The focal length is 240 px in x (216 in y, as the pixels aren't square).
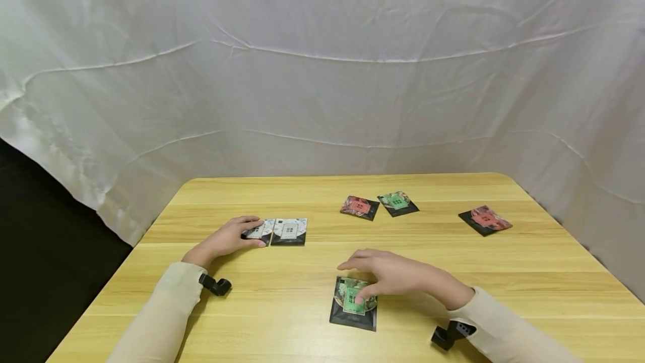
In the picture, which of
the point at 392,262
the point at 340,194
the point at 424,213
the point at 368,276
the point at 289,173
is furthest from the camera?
the point at 289,173

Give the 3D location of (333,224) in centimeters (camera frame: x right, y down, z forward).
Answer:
(3.1, 11.9, 60.7)

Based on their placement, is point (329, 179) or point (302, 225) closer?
point (302, 225)

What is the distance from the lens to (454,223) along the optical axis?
595 millimetres

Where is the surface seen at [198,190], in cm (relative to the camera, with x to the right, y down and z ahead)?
(-36.4, 2.8, 70.9)

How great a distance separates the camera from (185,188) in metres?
0.716

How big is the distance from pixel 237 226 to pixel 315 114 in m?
0.366

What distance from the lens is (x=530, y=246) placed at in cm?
52.7

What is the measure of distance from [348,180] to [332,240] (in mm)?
243

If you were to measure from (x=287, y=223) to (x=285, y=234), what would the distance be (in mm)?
41

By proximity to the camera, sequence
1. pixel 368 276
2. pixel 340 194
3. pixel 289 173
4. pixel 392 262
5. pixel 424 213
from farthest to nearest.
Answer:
pixel 289 173 > pixel 340 194 > pixel 424 213 > pixel 368 276 > pixel 392 262

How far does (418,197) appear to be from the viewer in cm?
67.3

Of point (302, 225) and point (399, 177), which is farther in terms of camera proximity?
point (399, 177)

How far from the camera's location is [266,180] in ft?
2.470

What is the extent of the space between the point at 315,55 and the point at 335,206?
408 millimetres

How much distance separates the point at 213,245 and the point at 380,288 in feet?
1.069

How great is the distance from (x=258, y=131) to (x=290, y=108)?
121 millimetres

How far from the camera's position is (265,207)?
0.663 m

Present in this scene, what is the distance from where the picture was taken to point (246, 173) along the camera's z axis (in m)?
0.772

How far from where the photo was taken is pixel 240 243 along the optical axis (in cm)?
53.0

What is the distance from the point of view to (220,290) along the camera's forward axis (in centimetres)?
44.6

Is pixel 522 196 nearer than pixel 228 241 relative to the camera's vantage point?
No

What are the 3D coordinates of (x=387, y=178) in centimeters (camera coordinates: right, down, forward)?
(20.7, -1.0, 74.9)
